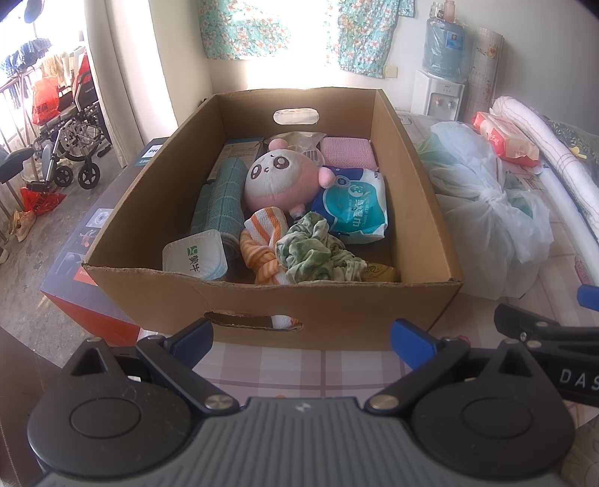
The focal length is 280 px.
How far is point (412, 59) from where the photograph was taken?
140.6 centimetres

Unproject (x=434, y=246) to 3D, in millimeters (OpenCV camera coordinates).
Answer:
(91, -8, 178)

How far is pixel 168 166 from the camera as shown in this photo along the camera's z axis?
27.3 centimetres

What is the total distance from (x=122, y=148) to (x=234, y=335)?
6.984 feet

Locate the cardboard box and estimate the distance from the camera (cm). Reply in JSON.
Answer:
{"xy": [270, 300], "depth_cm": 16.9}

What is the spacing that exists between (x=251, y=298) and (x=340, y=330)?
0.233 ft

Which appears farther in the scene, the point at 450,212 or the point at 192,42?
the point at 192,42

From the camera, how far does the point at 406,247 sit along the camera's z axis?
237mm

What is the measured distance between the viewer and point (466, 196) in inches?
11.04

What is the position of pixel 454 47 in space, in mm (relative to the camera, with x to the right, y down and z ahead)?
(893, -1239, 1112)

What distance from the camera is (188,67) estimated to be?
1.53m

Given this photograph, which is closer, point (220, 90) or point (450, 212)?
point (450, 212)

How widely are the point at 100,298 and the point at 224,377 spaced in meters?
0.26

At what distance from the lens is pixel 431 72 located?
4.321 ft

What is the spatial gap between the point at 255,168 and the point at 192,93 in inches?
74.77

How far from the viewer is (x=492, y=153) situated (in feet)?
0.91

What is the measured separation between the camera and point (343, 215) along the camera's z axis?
28.3 cm
